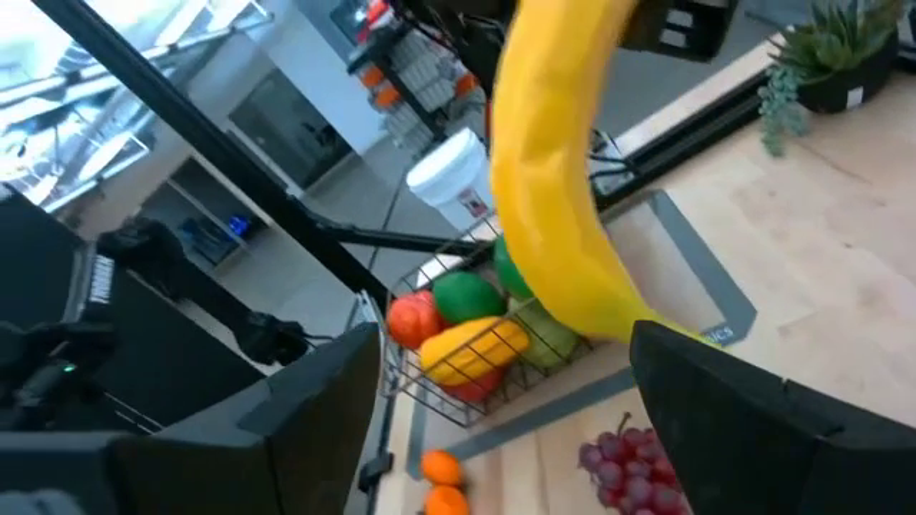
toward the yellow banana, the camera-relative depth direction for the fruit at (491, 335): closer
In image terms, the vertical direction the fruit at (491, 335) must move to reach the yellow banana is up.
